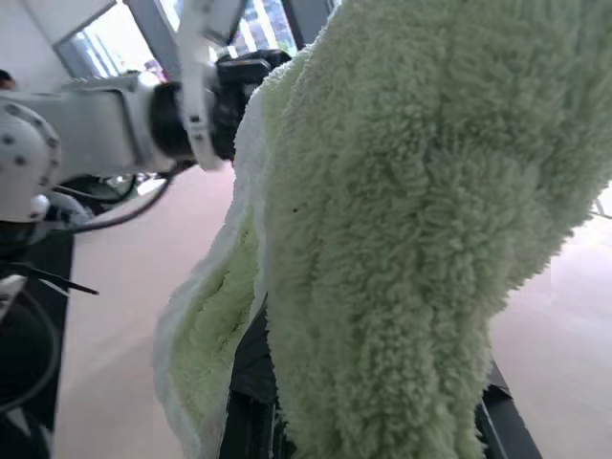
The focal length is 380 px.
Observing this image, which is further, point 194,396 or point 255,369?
point 194,396

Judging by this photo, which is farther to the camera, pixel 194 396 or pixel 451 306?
pixel 194 396

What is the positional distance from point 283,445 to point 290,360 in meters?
0.013

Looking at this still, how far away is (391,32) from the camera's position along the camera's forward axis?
0.177ft

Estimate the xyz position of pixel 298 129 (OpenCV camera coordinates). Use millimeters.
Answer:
(-1, -16, 60)

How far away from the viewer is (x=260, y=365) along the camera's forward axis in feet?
0.207

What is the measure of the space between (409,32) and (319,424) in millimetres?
58

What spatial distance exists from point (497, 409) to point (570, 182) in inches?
1.39

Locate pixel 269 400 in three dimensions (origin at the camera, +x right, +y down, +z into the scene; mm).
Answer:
(-5, 27, 59)

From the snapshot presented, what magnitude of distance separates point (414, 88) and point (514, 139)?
0.015 metres

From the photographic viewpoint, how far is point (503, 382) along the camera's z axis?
2.41 inches

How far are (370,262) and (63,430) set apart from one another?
1.105 ft

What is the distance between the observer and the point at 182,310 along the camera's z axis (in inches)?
4.61

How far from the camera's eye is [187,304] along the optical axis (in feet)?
0.381

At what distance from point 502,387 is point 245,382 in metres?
0.041

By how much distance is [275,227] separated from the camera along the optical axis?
0.060m

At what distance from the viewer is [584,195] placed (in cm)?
5.1

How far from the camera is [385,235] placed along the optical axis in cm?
5.3

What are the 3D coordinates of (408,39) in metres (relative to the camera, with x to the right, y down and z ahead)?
(0.015, -0.027, 0.053)

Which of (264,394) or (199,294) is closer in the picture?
(264,394)

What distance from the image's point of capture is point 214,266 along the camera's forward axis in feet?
0.387
